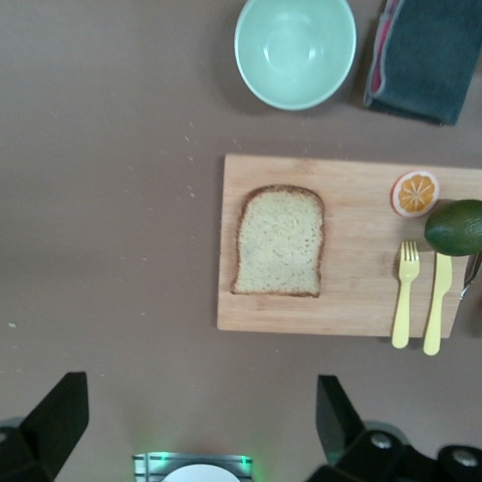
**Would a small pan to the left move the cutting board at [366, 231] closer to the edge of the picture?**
Yes

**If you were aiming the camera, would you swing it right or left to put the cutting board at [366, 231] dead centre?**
Right

